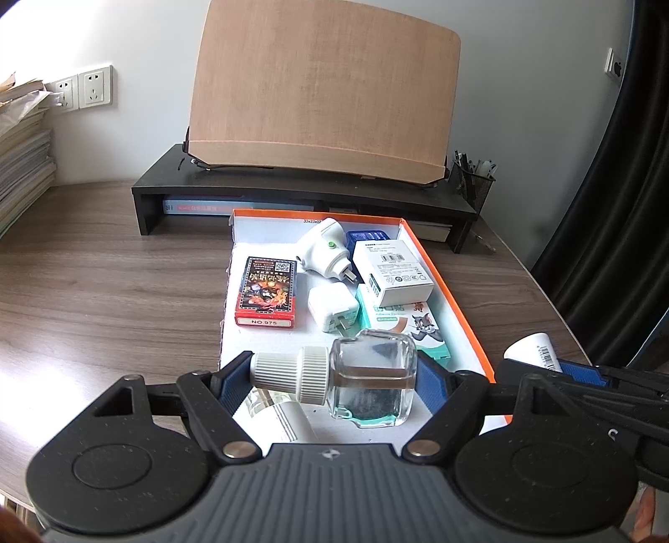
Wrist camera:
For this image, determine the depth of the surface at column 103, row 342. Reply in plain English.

The depth is 24.5 cm.

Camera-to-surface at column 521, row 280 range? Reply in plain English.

I'd say 44.9 cm.

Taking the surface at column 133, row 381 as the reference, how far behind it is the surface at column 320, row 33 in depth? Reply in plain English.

Looks like 24.8 cm.

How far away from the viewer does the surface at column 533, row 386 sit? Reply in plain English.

Approximately 8.1 cm.

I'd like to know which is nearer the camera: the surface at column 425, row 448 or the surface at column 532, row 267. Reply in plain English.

The surface at column 425, row 448 is in front.

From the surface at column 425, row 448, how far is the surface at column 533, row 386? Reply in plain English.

approx 4.8 cm

